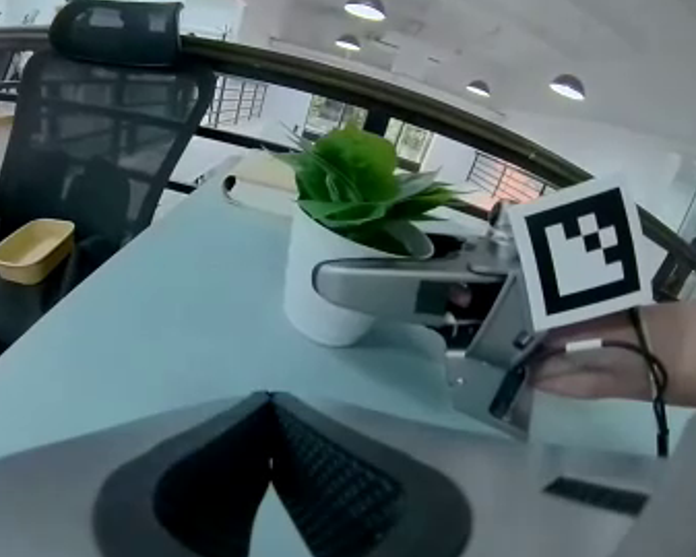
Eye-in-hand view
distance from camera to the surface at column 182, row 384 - 17.2 cm.
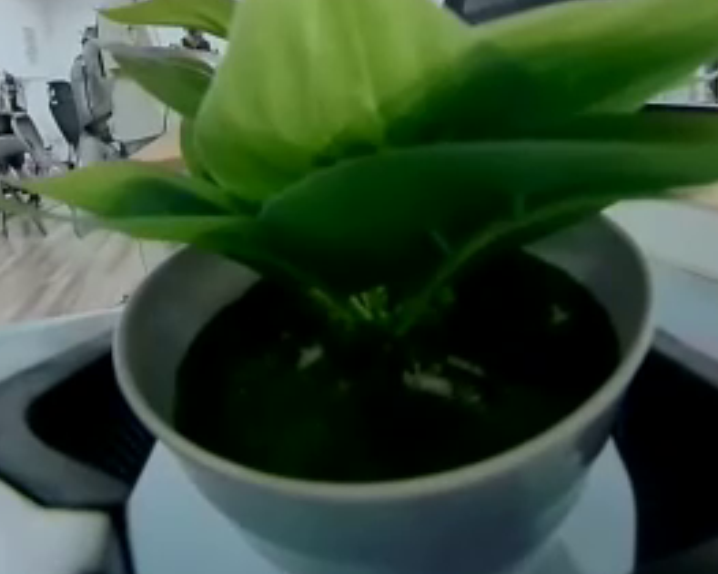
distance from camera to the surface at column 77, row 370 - 8.8 cm.
